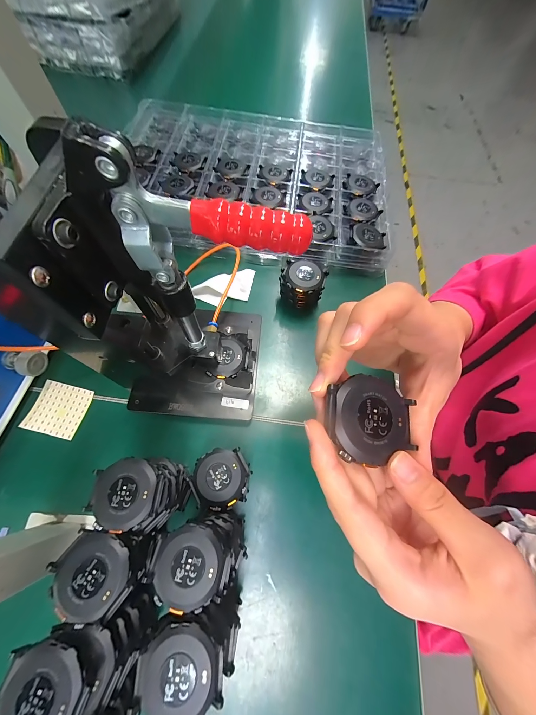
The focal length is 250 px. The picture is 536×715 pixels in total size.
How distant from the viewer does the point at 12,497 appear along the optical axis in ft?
0.81

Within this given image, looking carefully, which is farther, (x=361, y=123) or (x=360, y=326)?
(x=361, y=123)

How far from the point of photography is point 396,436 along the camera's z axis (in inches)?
5.38

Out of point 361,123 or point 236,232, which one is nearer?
point 236,232

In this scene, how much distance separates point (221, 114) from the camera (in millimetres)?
462

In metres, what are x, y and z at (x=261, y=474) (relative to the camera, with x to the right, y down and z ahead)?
(-0.007, 0.125, 0.269)

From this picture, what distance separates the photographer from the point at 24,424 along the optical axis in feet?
0.89

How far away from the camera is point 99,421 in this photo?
0.922ft

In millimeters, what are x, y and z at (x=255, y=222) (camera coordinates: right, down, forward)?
(-6, -67, 123)

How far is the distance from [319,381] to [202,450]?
191 mm

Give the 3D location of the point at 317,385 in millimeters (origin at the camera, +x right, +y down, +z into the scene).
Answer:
(28, 16, 142)

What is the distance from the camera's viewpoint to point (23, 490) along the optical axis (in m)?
0.25

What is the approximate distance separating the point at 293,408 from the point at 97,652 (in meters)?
0.23

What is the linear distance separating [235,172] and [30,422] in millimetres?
440

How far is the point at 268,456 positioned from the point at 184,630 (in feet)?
0.47

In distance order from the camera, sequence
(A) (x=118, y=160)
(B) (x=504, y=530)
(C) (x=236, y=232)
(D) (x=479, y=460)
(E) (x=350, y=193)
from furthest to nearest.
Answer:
(E) (x=350, y=193), (D) (x=479, y=460), (B) (x=504, y=530), (C) (x=236, y=232), (A) (x=118, y=160)

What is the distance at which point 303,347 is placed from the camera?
334 millimetres

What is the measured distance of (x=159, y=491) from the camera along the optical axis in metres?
0.19

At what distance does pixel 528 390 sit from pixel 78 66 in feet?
3.21

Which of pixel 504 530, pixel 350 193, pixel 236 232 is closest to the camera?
pixel 236 232

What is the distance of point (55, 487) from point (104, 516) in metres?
0.12

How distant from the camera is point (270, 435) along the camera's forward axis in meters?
0.28

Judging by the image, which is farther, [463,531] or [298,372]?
[298,372]
